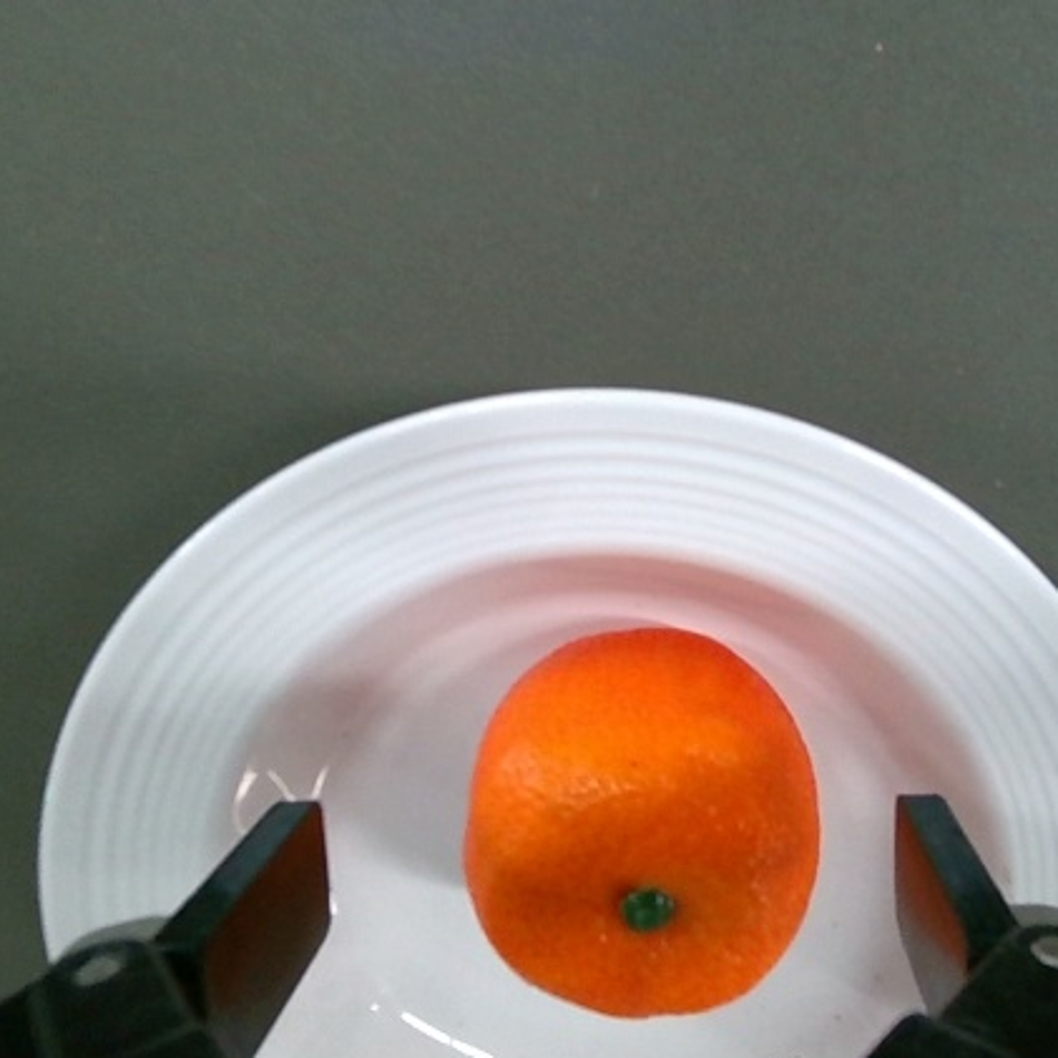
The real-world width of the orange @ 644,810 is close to 0.058 m.
